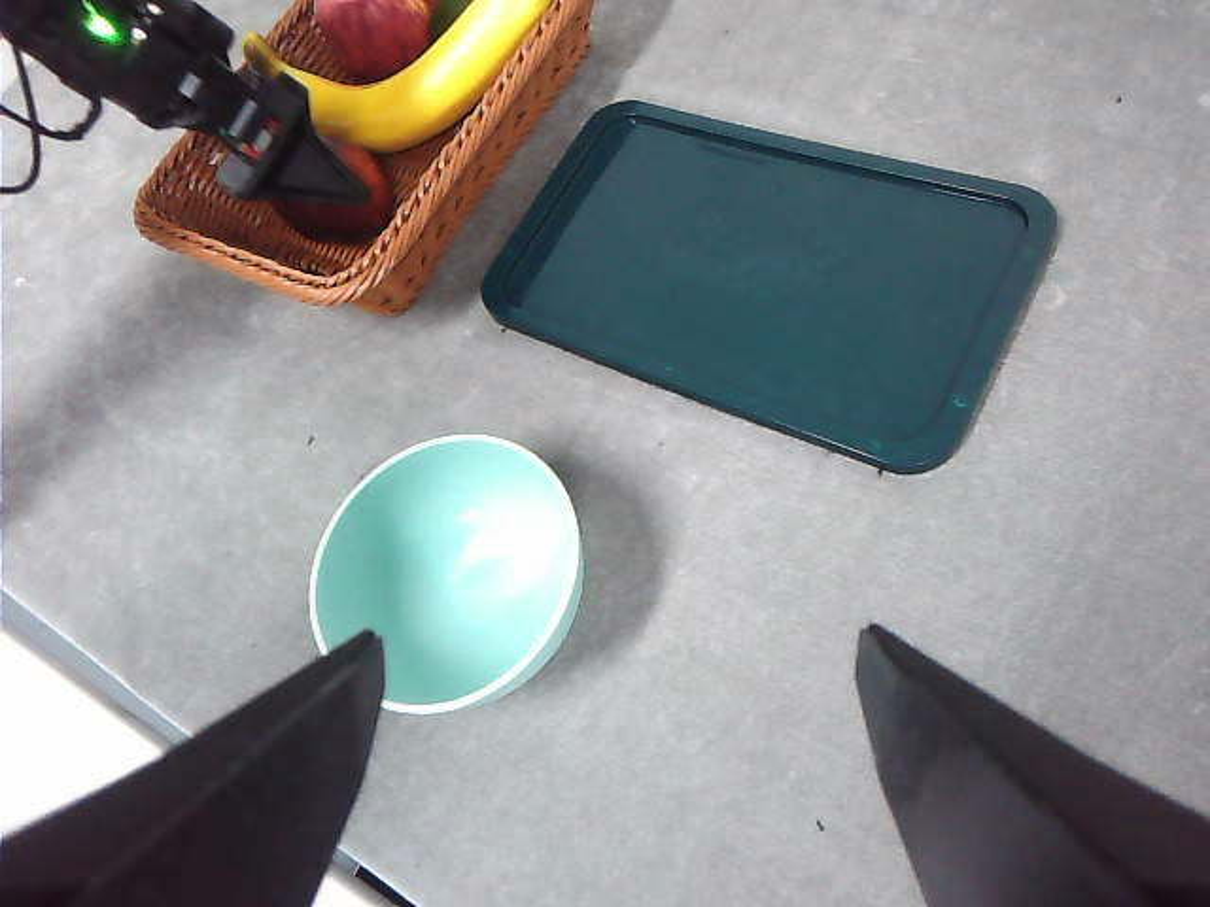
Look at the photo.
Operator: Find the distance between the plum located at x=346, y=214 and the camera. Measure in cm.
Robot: 49.3cm
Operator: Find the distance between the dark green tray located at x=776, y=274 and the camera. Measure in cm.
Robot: 43.8cm
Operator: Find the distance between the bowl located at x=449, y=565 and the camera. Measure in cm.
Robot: 40.9cm
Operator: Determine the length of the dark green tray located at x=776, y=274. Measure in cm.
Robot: 27.0cm
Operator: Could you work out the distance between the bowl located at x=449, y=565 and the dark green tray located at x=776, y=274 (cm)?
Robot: 22.0cm
